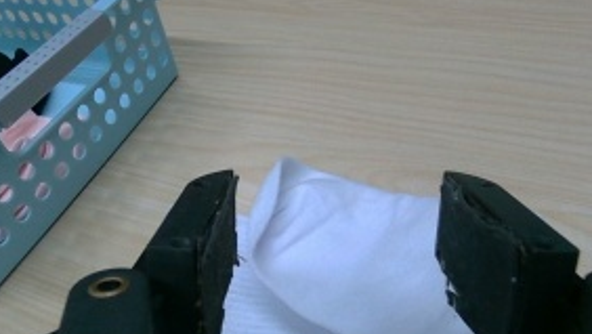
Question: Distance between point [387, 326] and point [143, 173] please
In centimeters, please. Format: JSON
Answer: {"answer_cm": 16.8}

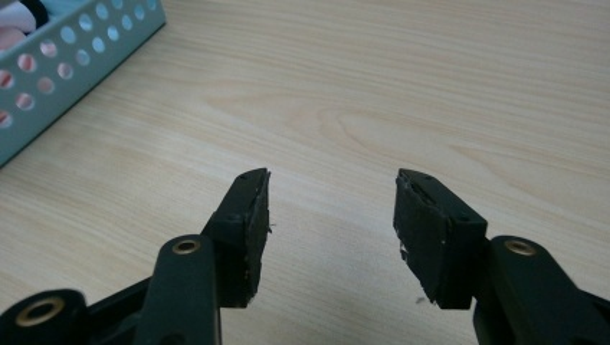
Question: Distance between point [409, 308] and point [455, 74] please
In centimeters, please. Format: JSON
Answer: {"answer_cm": 17.2}

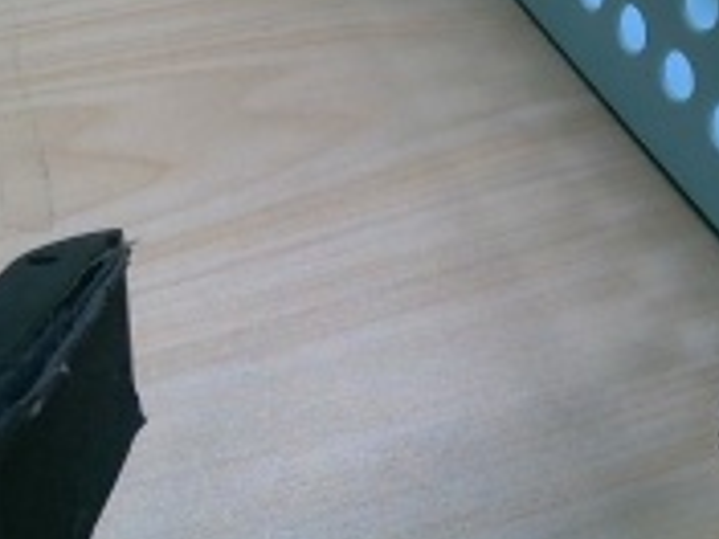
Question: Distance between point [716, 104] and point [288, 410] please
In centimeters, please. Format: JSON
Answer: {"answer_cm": 9.2}

